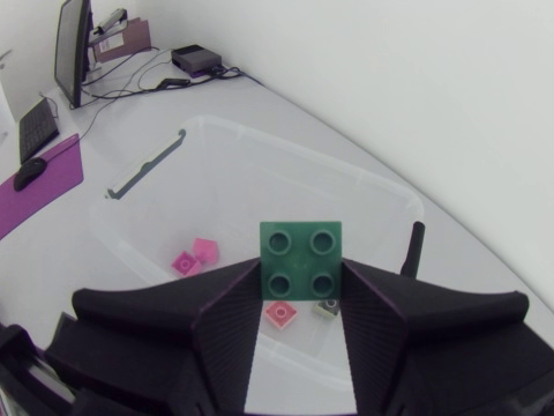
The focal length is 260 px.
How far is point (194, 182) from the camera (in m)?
0.320
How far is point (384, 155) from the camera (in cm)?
55.4
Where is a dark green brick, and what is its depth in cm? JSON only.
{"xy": [301, 252], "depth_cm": 9.7}
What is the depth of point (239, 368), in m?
0.068
